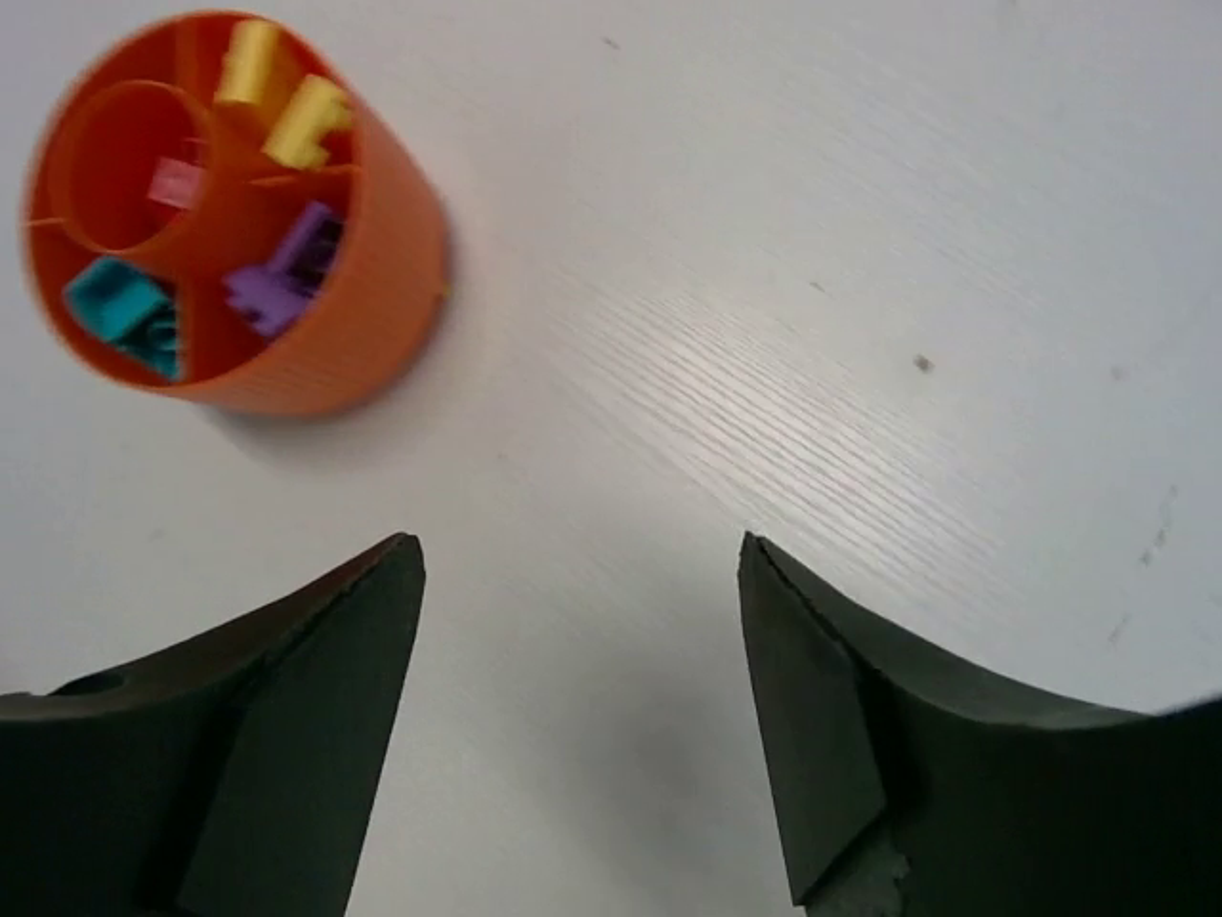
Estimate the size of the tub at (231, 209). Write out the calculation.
Actual size ≈ 14.8 cm
Edge pixels: (95, 372), (365, 101)
Size in the image = √((365 − 95)² + (372 − 101)²) = 383 px
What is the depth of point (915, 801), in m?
0.068
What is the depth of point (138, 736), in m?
0.061
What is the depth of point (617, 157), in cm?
35.2
